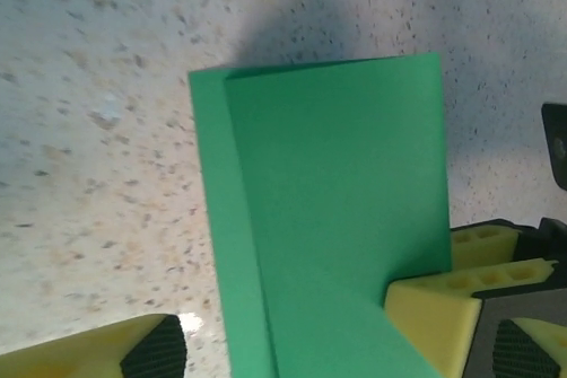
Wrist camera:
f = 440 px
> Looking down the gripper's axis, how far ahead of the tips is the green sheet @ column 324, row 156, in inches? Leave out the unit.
3.0
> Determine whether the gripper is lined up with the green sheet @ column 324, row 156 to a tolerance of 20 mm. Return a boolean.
true
